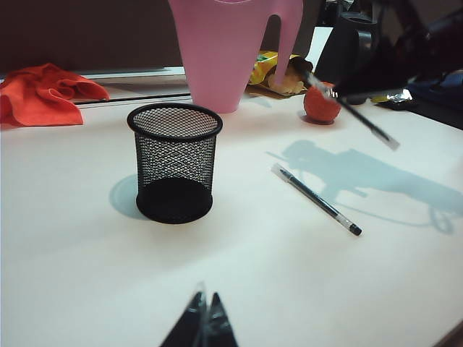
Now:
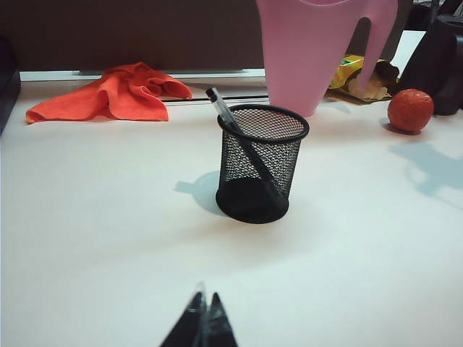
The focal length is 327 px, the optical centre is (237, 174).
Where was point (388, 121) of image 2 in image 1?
[304, 113]
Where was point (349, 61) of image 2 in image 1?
[266, 58]
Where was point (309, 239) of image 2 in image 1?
[232, 232]
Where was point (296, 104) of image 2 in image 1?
[218, 101]
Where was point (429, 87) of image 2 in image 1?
[339, 79]
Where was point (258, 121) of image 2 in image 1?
[173, 120]
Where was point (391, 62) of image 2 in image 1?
[306, 57]
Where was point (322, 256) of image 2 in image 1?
[245, 248]
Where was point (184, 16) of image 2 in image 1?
[94, 13]
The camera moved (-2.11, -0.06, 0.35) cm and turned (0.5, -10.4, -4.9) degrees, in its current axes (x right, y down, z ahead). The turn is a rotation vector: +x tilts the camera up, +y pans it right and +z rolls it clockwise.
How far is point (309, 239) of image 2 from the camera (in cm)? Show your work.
Same point in image 1: (232, 232)
Lens distortion: small
Without the rotation = (232, 232) rotated by (-0.5, 10.4, 4.9) degrees = (287, 238)
Parallax in x = 287 - 309 = -22 px
Pixels from centre = 287 - 237 = 50 px
Depth = (focal length × move right - pixels from centre × move ahead) / parallax = (327 × (-2.11) - 50 × 0.35) / (-22) = (-689.97 - 17.5) / (-22) = -707.47 / (-22) = 32.2 cm
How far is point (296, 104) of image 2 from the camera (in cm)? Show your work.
Same point in image 1: (218, 101)
Lens distortion: small
Without the rotation = (218, 101) rotated by (-0.5, 10.4, 4.9) degrees = (284, 105)
Parallax in x = 284 - 296 = -12 px
Pixels from centre = 284 - 237 = 47 px
Depth = (focal length × move right - pixels from centre × move ahead) / parallax = (327 × (-2.11) - 47 × 0.35) / (-12) = (-689.97 - 16.45) / (-12) = -706.42 / (-12) = 58.9 cm
